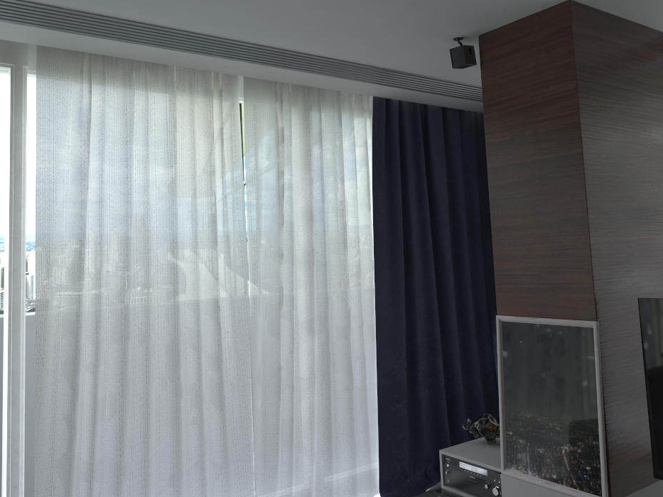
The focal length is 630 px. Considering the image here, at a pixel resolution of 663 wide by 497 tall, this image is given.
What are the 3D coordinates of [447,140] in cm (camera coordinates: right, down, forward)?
(85, -79, 455)

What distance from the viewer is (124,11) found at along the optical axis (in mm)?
2516

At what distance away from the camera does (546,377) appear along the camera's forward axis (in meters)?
2.76

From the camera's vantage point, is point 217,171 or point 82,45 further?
point 217,171

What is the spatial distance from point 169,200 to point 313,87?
4.08 feet

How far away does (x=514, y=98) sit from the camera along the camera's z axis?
2.84 meters

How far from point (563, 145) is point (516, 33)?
0.59 m

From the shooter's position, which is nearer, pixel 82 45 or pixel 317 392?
pixel 82 45

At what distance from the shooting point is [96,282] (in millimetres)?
3045

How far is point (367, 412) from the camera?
158 inches

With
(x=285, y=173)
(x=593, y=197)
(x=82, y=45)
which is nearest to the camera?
(x=593, y=197)

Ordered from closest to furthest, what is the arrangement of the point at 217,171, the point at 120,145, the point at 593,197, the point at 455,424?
the point at 593,197 < the point at 120,145 < the point at 217,171 < the point at 455,424

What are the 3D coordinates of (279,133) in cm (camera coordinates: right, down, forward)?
(-31, -68, 366)

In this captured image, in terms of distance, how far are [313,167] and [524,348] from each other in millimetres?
1643

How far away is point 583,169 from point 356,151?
175cm

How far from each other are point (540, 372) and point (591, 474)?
1.40 ft

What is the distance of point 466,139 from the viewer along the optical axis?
4663mm

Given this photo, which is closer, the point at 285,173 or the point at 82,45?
the point at 82,45

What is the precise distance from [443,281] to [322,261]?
3.35 ft

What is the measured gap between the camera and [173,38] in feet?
9.35

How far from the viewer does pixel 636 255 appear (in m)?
2.79

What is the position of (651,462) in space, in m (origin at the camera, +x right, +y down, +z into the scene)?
(1.35, 0.90, 2.76)

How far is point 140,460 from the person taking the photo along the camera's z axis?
316cm
